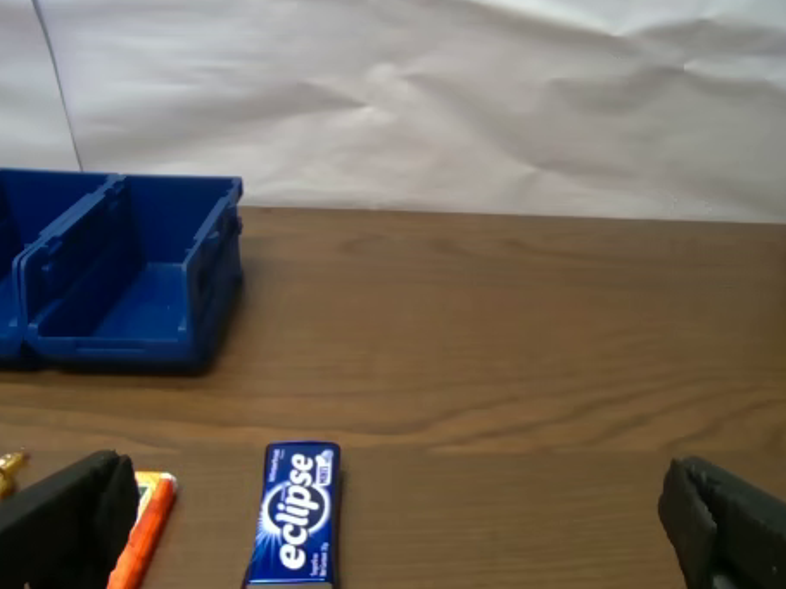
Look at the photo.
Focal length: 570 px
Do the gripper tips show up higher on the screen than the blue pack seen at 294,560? yes
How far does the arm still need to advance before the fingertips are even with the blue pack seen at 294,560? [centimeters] 8.2
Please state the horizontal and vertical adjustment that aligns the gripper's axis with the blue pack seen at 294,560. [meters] left by 0.049, then down by 0.145
